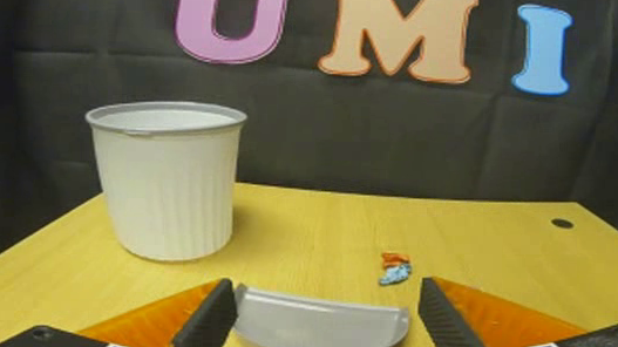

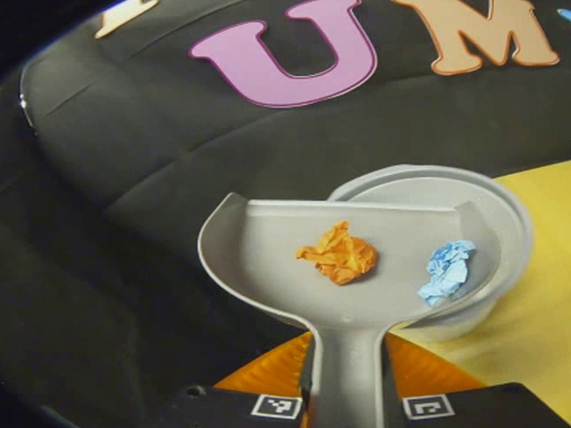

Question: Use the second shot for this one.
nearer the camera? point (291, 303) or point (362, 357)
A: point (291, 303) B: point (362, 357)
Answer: B

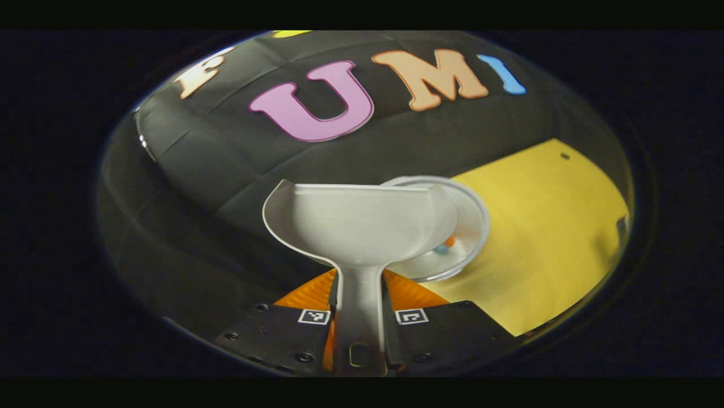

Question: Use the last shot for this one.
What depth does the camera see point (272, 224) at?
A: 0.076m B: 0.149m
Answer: B

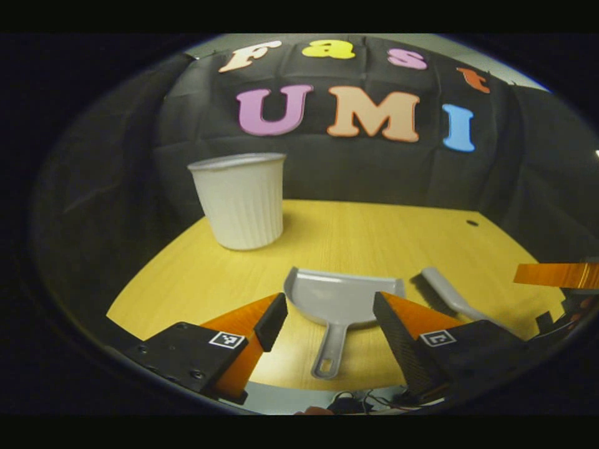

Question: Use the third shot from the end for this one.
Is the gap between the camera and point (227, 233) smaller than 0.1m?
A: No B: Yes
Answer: A

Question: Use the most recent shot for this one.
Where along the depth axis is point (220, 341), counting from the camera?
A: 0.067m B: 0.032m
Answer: A

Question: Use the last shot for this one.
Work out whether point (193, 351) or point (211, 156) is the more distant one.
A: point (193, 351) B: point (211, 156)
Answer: B

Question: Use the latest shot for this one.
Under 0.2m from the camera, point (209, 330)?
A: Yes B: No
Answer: A

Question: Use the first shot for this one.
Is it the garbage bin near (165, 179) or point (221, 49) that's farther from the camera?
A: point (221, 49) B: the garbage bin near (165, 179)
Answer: A

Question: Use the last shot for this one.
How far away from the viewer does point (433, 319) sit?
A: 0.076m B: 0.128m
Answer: A

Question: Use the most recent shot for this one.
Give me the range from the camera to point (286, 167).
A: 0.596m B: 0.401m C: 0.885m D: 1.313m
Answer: A

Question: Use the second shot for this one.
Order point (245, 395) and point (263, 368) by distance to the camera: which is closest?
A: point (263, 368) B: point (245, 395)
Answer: B

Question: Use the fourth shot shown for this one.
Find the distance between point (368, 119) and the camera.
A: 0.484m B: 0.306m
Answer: A

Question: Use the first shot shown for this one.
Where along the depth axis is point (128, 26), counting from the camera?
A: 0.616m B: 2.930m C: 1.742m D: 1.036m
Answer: A

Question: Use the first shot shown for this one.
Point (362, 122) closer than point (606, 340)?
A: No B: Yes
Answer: A

